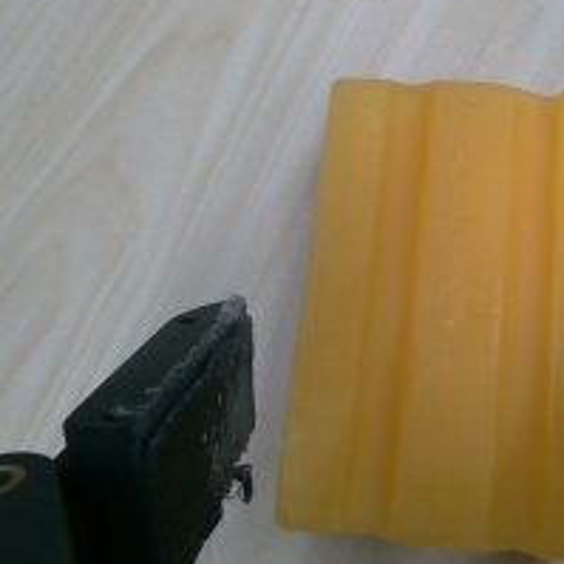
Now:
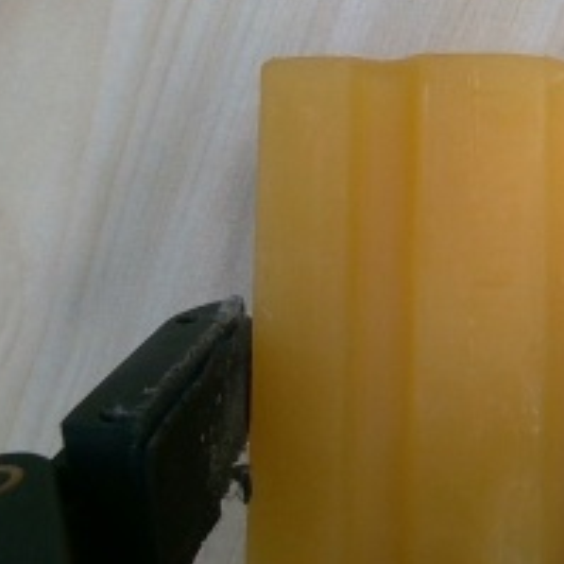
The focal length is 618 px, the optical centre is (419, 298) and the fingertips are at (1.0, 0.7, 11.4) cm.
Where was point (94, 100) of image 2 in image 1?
[207, 118]
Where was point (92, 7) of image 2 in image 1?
[214, 57]
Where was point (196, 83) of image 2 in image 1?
[280, 108]
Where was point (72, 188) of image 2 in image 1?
[182, 173]
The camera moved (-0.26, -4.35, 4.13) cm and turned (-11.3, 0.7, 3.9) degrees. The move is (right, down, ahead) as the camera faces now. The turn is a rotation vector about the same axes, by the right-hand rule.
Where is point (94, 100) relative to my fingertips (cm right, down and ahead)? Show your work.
In image 1: (207, 118)
Lens distortion: small
With the camera's turn undone = (207, 118) rotated by (11.3, -0.7, -3.9) degrees = (164, -8)
Shift in y = -8 - 100 = -108 px
Pixels from centre = -8 - 298 = -306 px
Depth = (focal length × move down - pixels from centre × move ahead) / shift = (618 × (-4.35) - (-306) × 4.13) / (-108) = (-2688.3 - (-1263.78)) / (-108) = -1424.52 / (-108) = 13.2 cm
Right of the camera = (x - centre x) × depth / focal length = (94 - 419) × 13.2 / 618 = -6.9 cm
Down from the camera = (y - centre y) × depth / focal length = (100 - 298) × 13.2 / 618 = -4.2 cm
Offset = (right, down, depth) - fingertips = (-6.9, -4.2, 13.2) - (1.0, 0.7, 11.4) = (-7.9, -4.9, 1.8) cm
Between the fingers? no
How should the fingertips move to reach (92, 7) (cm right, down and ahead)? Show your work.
In image 1: (214, 57)
Lens distortion: small
With the camera's turn undone = (214, 57) rotated by (11.3, -0.7, -3.9) degrees = (162, -82)
Shift in y = -82 - 7 = -89 px
Pixels from centre = -82 - 298 = -380 px
Depth = (focal length × move down - pixels from centre × move ahead) / shift = (618 × (-4.35) - (-380) × 4.13) / (-89) = (-2688.3 - (-1569.4)) / (-89) = -1118.9 / (-89) = 12.6 cm
Right of the camera = (x - centre x) × depth / focal length = (92 - 419) × 12.6 / 618 = -6.7 cm
Down from the camera = (y - centre y) × depth / focal length = (7 - 298) × 12.6 / 618 = -5.9 cm
Offset = (right, down, depth) - fingertips = (-6.7, -5.9, 12.6) - (1.0, 0.7, 11.4) = (-7.7, -6.6, 1.2) cm
Between the fingers? no
